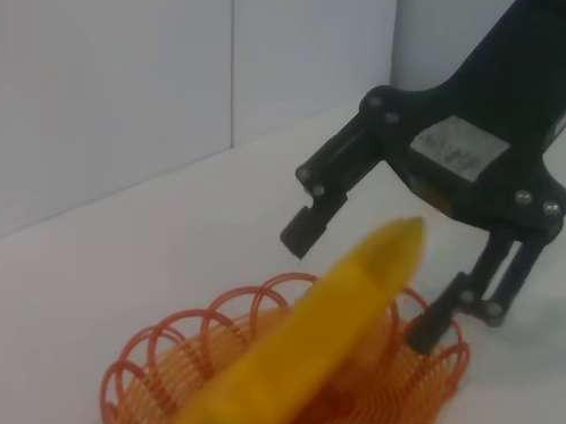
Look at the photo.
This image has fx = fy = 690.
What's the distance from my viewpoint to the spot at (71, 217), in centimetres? 54.9cm.
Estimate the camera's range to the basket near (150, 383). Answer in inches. 12.3in.
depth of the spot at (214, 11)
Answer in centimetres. 62.5cm.
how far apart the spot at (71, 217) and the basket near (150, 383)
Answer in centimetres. 27.0cm.
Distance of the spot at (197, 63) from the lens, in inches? 24.7in.
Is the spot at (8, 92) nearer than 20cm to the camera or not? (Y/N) N.
